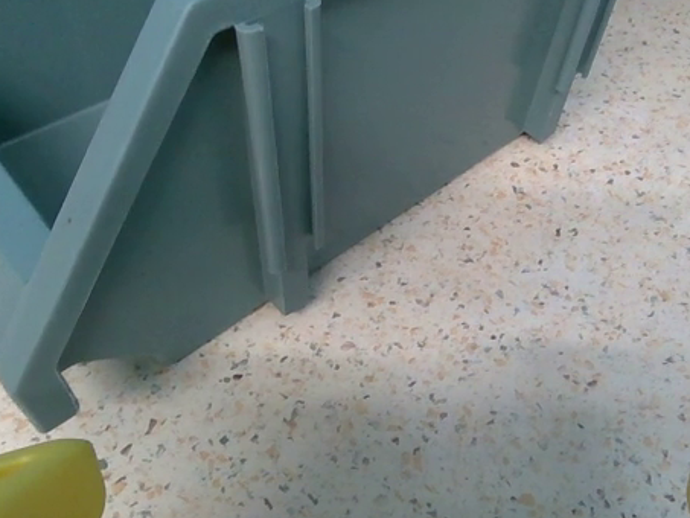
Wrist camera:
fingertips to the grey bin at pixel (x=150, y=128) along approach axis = 4.1 cm
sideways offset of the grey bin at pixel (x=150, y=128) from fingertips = 4.5 cm left
